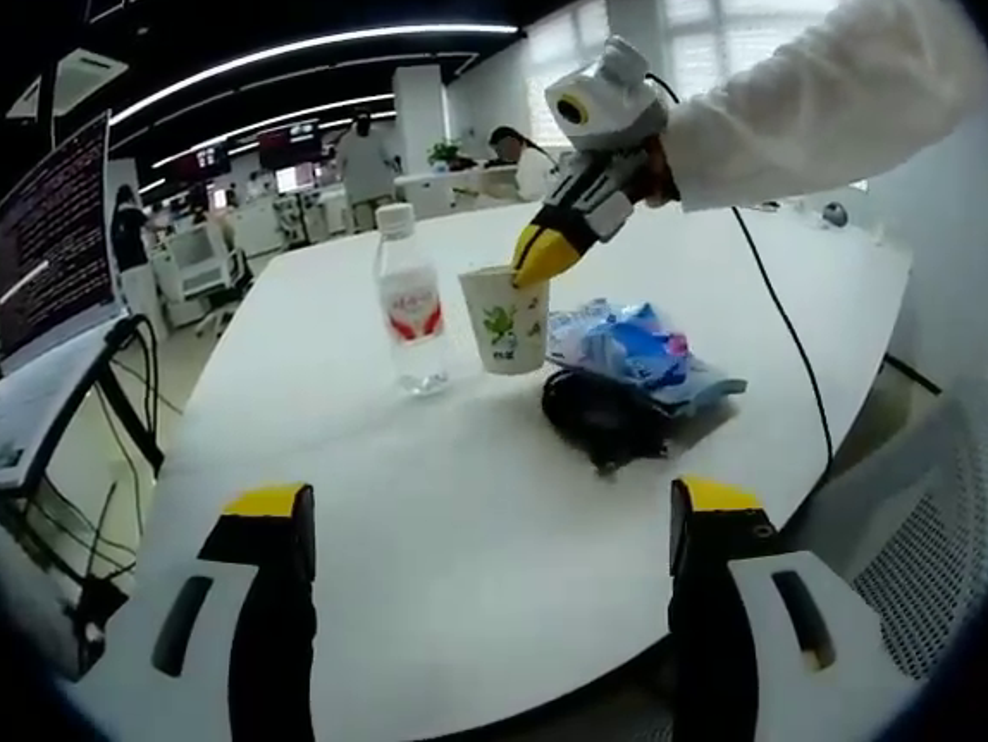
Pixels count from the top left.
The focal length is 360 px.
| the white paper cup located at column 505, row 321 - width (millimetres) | 61 |
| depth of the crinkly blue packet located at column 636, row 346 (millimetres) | 330 |
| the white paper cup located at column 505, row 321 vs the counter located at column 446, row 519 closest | counter |
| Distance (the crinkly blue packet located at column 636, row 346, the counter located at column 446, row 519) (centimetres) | 23 |
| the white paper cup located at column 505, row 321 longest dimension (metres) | 0.09 |
